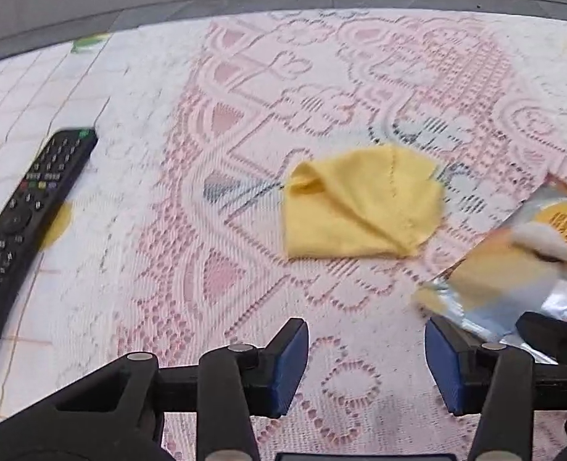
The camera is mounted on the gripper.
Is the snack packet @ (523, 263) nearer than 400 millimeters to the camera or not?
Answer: Yes
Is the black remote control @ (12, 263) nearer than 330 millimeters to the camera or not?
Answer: Yes
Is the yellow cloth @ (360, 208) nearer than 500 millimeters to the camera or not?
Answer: Yes
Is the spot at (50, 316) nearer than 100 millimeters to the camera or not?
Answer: No
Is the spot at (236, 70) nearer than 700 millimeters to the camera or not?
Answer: Yes
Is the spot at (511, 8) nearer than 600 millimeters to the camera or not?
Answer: No
